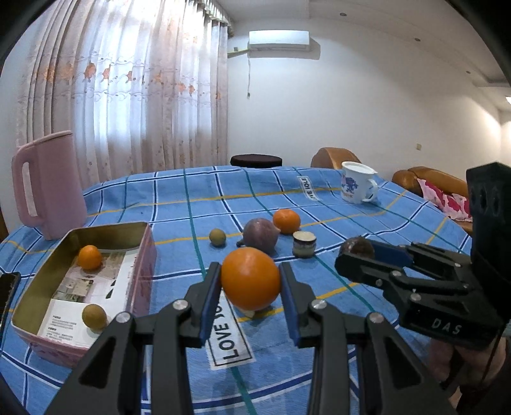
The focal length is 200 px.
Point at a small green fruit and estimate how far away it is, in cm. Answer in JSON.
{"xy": [217, 235], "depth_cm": 27.9}
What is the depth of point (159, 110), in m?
1.21
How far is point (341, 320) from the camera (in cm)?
6.5
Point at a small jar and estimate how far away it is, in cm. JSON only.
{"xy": [304, 241], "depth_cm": 25.2}
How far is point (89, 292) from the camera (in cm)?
16.6
